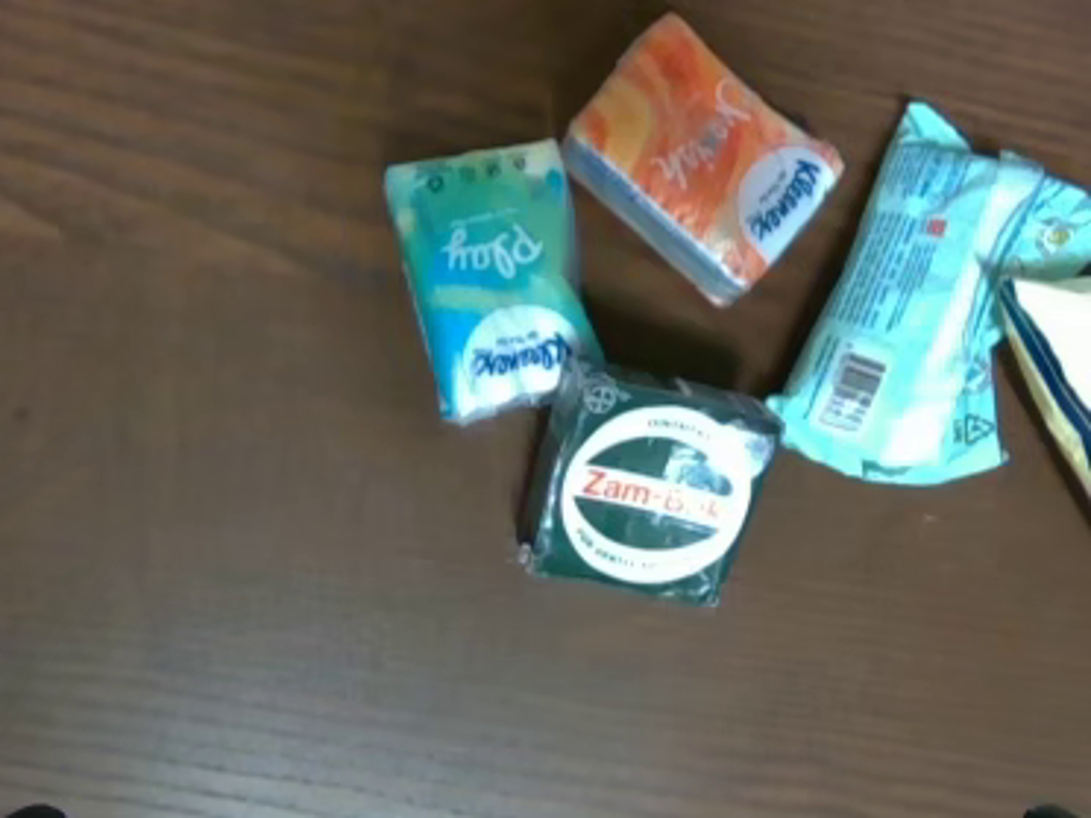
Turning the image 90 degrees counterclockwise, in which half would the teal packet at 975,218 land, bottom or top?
top
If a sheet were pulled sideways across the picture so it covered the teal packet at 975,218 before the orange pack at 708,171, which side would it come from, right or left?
right
